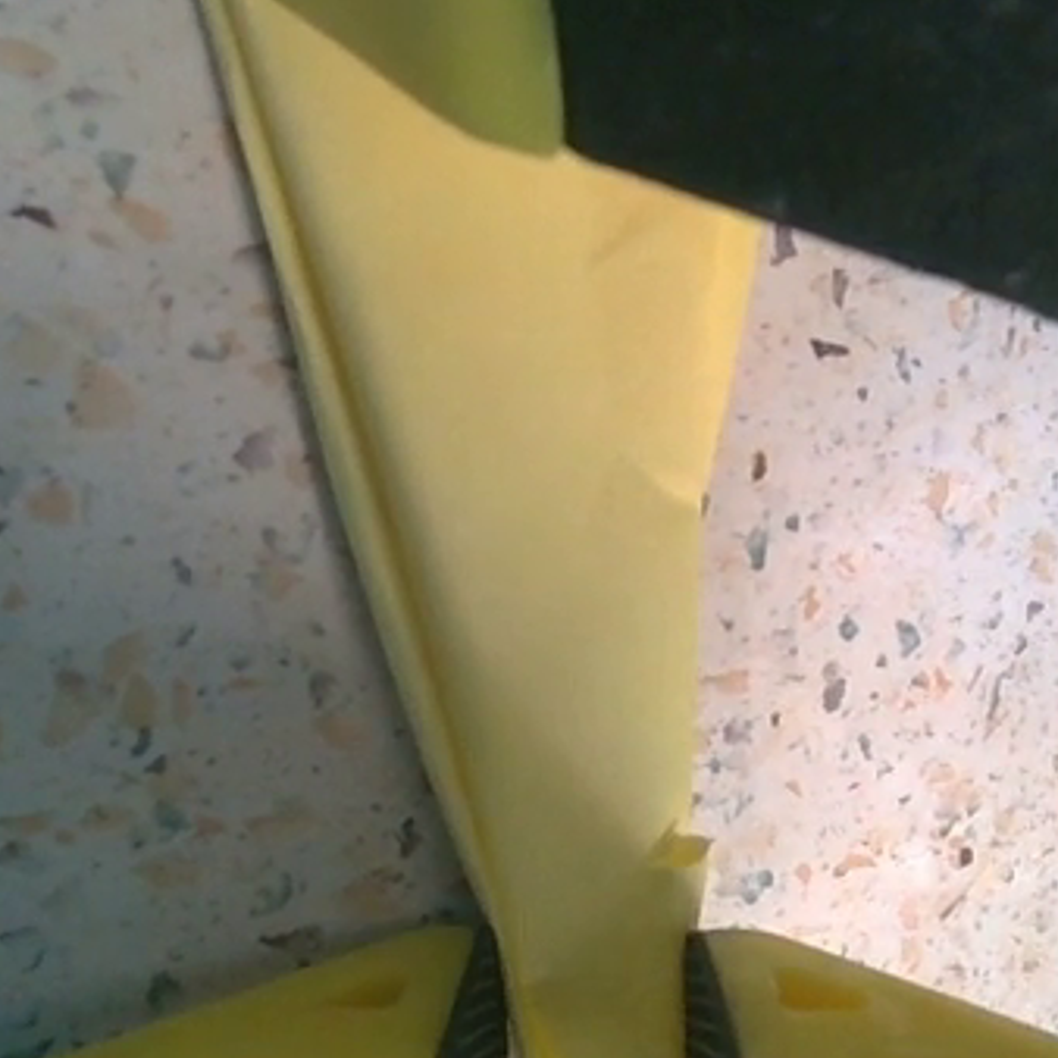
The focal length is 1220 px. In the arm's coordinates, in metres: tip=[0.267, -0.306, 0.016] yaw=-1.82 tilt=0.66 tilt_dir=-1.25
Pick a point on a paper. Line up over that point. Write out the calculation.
Paper: at (511, 480)
Where the gripper would land: (577, 977)
Error right in the image ≈ -0.006 m
Error up in the image ≈ 0.040 m
Image right, in the arm's axes = (cos(yaw), sin(yaw)) = (cos(-1.82), sin(-1.82)) = (-0.247, -0.969)
Image up, in the arm's axes = (-sin(yaw), cos(yaw)) = (0.969, -0.247)
Move = error right × image right + error up × image up = -0.006 × (-0.247, -0.969) + 0.040 × (0.969, -0.247) = (0.040, -0.004) m
New position = tip + move = (0.267, -0.306) + (0.040, -0.004) = (0.307, -0.310) m
Length of the move = √(0.040² + (-0.004)²) = 0.040 m
Already lined up (within 0.02 m)? 0.040 ≥ 0.02, so no
